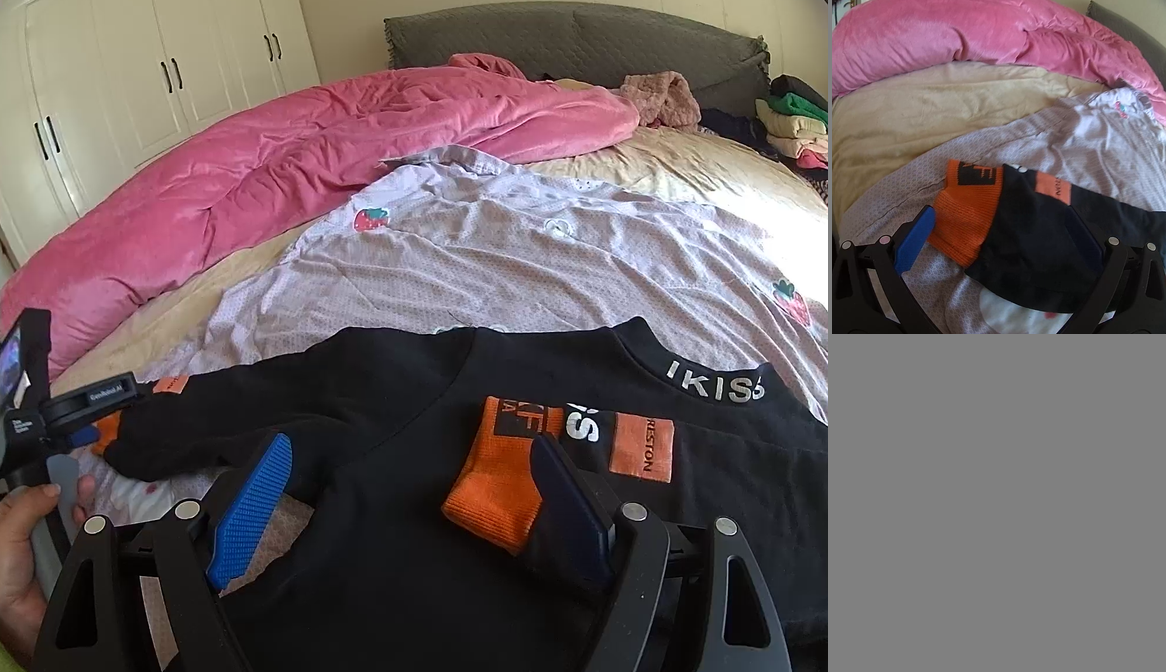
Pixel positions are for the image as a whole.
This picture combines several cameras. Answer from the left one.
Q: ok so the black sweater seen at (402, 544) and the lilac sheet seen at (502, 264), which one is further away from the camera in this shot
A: The lilac sheet.
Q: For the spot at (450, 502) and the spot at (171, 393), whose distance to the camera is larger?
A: The spot at (171, 393).
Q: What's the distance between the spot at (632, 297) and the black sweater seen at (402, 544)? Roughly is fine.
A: Around 28cm.
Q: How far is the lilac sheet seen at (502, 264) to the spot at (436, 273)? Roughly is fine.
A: Around 7cm.
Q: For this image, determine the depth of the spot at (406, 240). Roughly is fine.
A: Around 43cm.
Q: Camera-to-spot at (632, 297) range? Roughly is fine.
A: Around 28cm.
